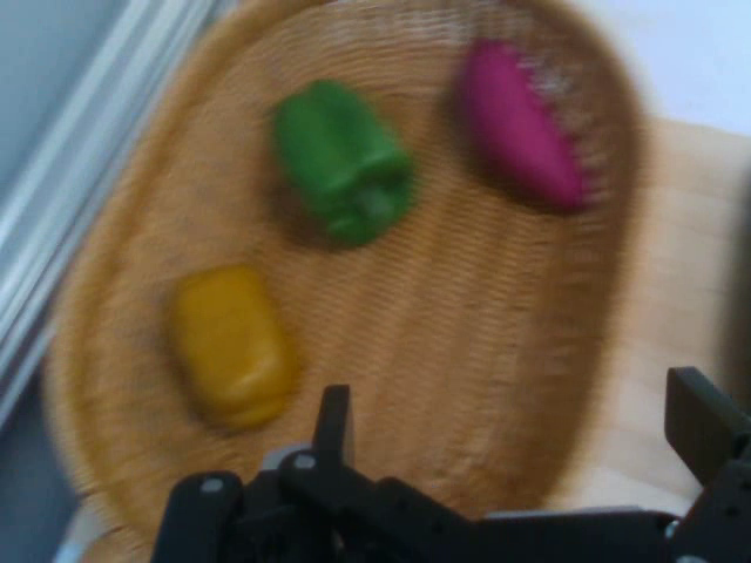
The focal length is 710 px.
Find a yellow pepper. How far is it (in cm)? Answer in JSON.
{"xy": [231, 344], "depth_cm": 35.5}
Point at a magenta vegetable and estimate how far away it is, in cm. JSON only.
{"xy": [521, 122], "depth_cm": 38.7}
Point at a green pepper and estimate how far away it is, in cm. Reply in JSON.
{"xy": [342, 158], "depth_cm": 36.5}
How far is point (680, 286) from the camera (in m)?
0.383
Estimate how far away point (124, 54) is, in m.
0.499
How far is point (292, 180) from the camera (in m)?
0.376
